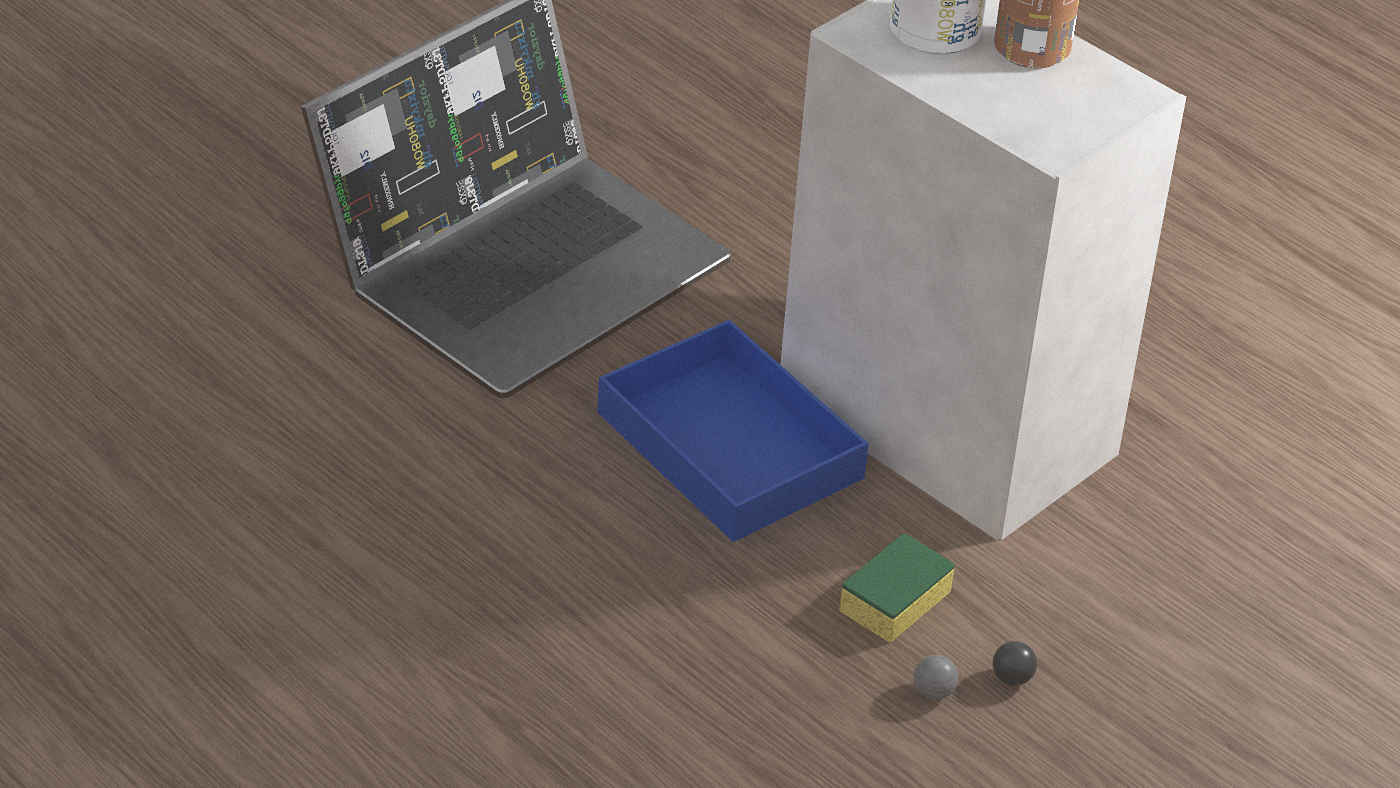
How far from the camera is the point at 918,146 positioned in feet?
9.822

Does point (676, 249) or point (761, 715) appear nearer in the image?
point (761, 715)

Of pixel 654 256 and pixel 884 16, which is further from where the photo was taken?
pixel 654 256

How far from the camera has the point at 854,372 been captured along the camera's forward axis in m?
3.224

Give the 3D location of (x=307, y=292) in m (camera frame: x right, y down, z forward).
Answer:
(-0.426, -0.110, 3.419)

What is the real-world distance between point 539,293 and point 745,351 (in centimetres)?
24.6

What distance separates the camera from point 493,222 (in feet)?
11.509

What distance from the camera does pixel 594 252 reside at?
3.476 metres

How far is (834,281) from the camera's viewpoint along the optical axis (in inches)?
125.18

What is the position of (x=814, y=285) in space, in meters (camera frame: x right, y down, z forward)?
(0.117, -0.110, 3.206)

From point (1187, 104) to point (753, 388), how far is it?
2.501ft

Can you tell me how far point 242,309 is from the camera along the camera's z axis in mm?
3391

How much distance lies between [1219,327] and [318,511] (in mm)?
1015

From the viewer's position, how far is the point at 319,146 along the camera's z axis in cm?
333.6

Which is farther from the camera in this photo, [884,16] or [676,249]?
[676,249]

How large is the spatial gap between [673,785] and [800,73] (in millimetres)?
1148

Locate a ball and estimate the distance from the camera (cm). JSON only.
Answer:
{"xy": [1014, 663], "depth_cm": 300.3}

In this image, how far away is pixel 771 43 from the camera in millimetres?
3817
